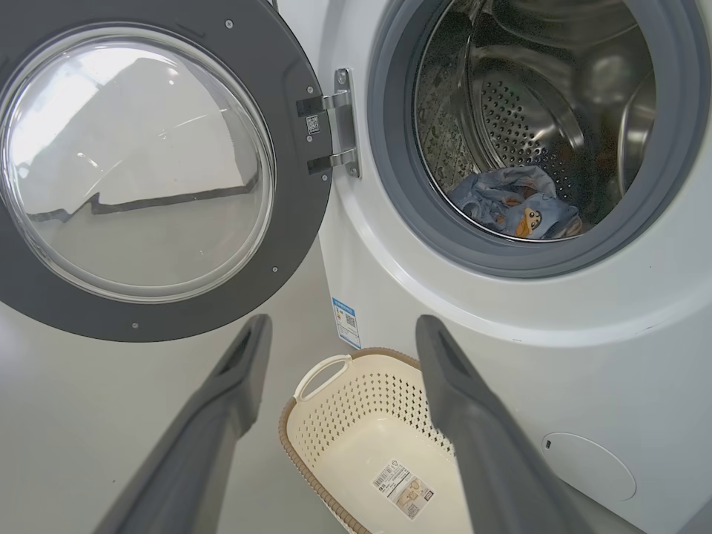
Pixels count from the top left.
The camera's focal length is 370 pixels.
I need to know if the spot at pixel (408,255) is closer than 220 mm to the camera. Nope
What is the distance between the camera and the spot at pixel (533,175)? 588 mm
Which object has the greater depth, the spot at pixel (693,83) or the spot at pixel (472,197)? The spot at pixel (472,197)
